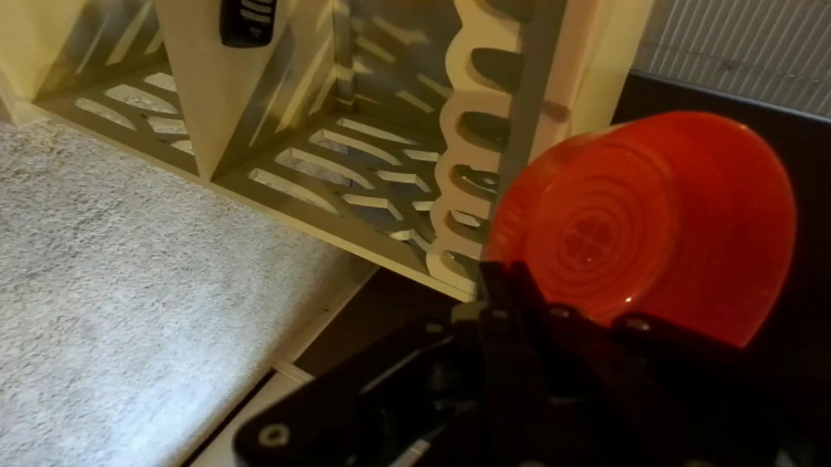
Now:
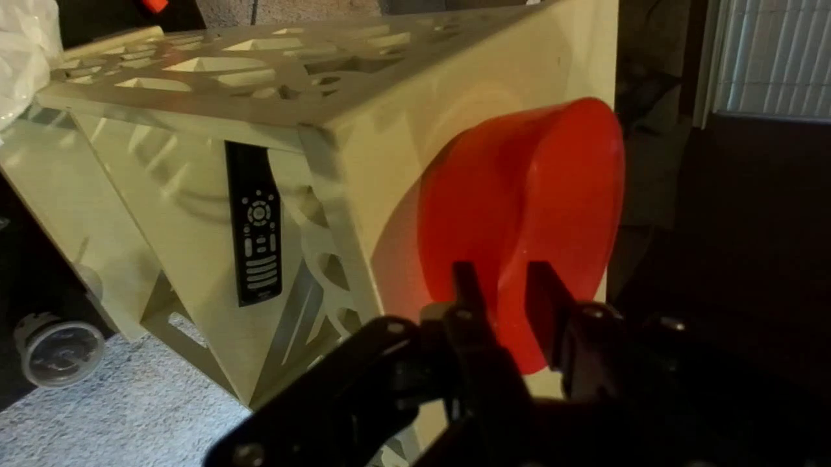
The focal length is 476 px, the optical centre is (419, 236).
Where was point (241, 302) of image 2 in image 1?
[227, 36]
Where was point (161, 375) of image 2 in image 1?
[15, 232]
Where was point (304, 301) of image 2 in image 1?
[284, 75]
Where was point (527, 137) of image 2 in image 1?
moved
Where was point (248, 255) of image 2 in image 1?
out of view
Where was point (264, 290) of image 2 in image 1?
[257, 26]
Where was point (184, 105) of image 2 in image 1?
out of view
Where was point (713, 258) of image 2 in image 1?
hidden
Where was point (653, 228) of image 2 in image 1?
hidden
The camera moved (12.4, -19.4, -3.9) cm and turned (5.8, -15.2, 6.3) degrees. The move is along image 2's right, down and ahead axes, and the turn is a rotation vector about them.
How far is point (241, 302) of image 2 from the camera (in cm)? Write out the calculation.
Match in image 1: (227, 36)
Lens distortion: small
With the camera's turn undone = (227, 36) rotated by (-5.8, 15.2, -6.3) degrees = (350, 116)
Disparity in y = 116 - 302 = -186 px
Pixels from centre = 116 - 236 = -120 px
Depth = (focal length × move down - pixels from centre × move ahead) / disparity = (476 × (-19.4) - (-120) × (-3.9)) / (-186) = (-9234.4 - 468) / (-186) = -9702.4 / (-186) = 52.2 cm
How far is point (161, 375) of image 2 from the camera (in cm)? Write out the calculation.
Match in image 1: (15, 232)
Lens distortion: small
With the camera's turn undone = (15, 232) rotated by (-5.8, 15.2, -6.3) degrees = (198, 309)
Disparity in y = 309 - 375 = -66 px
Pixels from centre = 309 - 236 = 73 px
Depth = (focal length × move down - pixels from centre × move ahead) / disparity = (476 × (-19.4) - 73 × (-3.9)) / (-66) = (-9234.4 - (-284.7)) / (-66) = -8949.7 / (-66) = 135.6 cm
